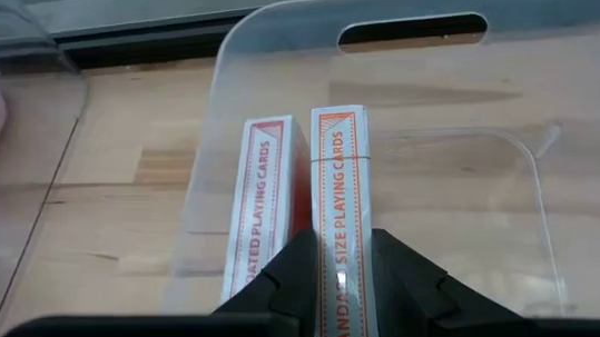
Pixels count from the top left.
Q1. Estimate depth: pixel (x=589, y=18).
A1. 20.1 cm.

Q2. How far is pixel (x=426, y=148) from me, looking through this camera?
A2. 18.9 cm.

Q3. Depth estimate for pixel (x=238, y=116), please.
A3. 22.6 cm.

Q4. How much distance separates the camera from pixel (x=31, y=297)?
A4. 19.9 cm.

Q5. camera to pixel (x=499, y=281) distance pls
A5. 15.3 cm.

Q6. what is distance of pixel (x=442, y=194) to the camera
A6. 17.6 cm.

